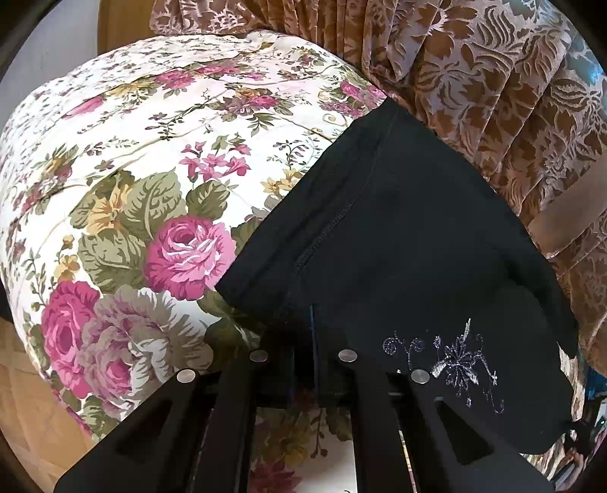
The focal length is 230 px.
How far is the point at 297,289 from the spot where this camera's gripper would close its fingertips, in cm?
1.5

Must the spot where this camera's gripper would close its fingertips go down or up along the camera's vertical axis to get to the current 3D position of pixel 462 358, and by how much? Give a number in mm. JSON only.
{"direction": "down", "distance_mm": 45}

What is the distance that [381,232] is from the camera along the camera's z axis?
0.557ft

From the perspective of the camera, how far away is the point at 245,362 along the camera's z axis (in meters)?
0.070

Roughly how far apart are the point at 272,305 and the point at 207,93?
0.814ft

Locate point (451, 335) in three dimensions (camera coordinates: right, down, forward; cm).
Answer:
(11.1, 6.1, 14.2)

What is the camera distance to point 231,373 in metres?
0.065

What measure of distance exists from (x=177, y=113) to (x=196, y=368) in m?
0.225

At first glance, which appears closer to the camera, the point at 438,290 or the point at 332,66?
the point at 438,290

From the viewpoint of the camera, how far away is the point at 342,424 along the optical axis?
0.101 metres

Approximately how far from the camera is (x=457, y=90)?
0.907ft

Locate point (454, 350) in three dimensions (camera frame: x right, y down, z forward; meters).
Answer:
(0.112, 0.072, 0.137)

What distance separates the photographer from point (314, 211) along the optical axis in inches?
6.43

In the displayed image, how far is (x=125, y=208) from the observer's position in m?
0.116

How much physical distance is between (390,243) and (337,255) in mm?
47

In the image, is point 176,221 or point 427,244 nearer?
point 176,221

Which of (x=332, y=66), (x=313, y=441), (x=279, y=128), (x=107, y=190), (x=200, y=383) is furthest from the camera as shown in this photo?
(x=332, y=66)

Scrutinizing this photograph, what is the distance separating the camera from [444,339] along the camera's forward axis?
13.9cm

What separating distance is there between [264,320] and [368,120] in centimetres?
28.9

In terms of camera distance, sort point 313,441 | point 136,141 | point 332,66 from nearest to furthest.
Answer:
point 313,441 < point 136,141 < point 332,66

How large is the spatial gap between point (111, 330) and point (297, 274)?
11.2 cm

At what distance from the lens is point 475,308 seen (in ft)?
0.529

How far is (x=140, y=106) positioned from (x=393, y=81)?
43.6 centimetres

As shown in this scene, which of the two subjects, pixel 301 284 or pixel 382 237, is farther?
pixel 382 237

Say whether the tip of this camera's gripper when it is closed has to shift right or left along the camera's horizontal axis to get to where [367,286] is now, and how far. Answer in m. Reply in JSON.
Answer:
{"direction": "right", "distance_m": 0.041}

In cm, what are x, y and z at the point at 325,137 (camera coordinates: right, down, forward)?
(2.3, -12.5, 22.9)

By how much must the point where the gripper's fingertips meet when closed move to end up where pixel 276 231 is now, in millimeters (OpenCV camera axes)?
(-17, -49, 18)
